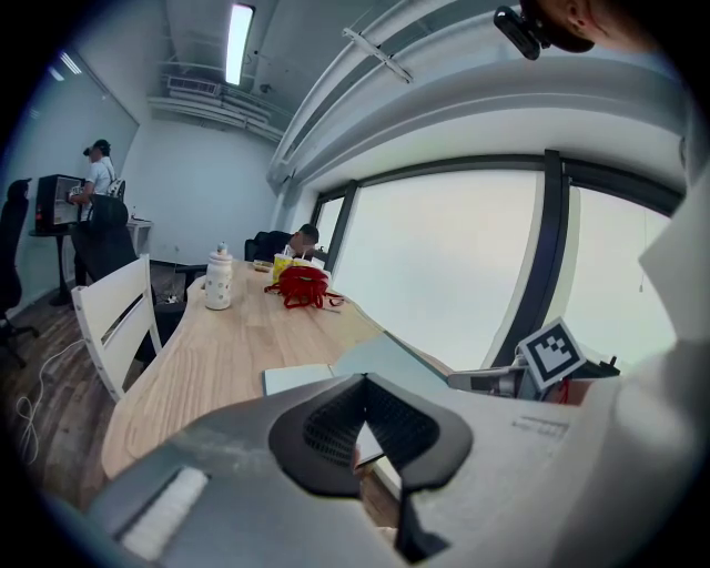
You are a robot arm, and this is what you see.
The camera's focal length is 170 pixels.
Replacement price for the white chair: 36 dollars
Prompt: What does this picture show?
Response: A fisheye view past a gripper's dark jaws shows an office with a long wooden table, chairs, large windows and people in the background.

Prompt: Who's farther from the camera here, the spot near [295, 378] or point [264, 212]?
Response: point [264, 212]

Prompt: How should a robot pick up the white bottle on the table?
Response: Grip it gently around the middle of its body and keep it upright in case there is liquid inside.

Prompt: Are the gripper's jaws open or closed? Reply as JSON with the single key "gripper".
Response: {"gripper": "open"}

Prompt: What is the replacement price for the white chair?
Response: The replacement price for the white chair is 36 dollars.

